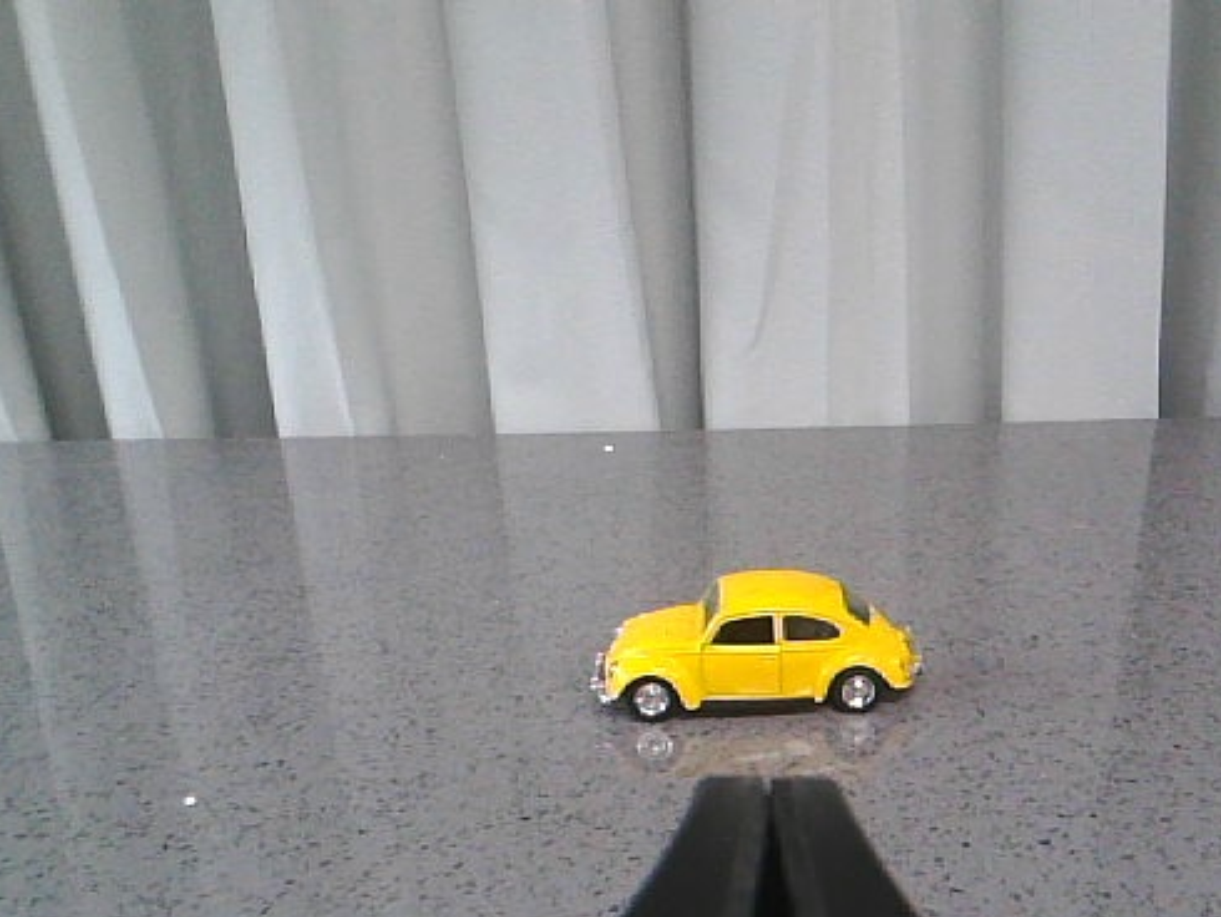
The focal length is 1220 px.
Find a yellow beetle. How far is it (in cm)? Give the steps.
Location: (771, 634)
Opposite edges: (609, 650), (911, 636)
Apparent span = √((911 - 609)² + (650 - 636)²) = 302 px
Actual span ≈ 10.4 cm
Depth = focal length × actual span / apparent span = 1220 × 10.4 / 302 = 42.0 cm
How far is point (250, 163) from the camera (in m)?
0.705
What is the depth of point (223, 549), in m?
0.566
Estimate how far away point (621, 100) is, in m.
0.693
